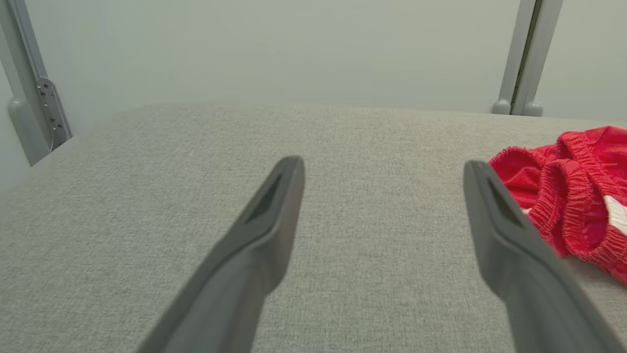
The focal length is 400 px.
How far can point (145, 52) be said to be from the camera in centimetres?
86.1

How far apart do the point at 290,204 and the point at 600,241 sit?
23.4 centimetres

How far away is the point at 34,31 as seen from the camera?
863 mm

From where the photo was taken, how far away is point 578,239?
0.794 feet

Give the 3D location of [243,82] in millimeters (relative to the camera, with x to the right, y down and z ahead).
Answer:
(-148, -202, 873)

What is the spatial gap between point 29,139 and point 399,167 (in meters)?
0.78

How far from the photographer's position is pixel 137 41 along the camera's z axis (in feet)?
2.79

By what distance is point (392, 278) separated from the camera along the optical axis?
0.25 m

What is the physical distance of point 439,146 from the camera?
0.39 m

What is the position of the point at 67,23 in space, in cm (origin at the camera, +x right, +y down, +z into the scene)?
(-49.1, -30.8, 84.4)

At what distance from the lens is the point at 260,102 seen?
89.2 centimetres

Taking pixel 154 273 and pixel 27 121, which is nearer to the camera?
pixel 154 273

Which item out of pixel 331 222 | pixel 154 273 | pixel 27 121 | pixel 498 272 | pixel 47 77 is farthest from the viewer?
pixel 47 77

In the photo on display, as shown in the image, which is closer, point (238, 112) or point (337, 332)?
point (337, 332)

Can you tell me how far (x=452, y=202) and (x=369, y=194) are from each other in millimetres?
67

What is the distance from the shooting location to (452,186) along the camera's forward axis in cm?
32.5

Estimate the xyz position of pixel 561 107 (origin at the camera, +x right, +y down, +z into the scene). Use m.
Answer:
(0.546, -0.152, 0.806)

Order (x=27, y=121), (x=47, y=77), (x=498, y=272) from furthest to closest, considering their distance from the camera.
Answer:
(x=47, y=77) → (x=27, y=121) → (x=498, y=272)

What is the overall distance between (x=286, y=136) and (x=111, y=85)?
665 millimetres

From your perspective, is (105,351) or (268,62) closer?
(105,351)

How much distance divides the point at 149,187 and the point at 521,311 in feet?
1.07

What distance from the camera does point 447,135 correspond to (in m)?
0.41

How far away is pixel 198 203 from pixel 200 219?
0.069 feet
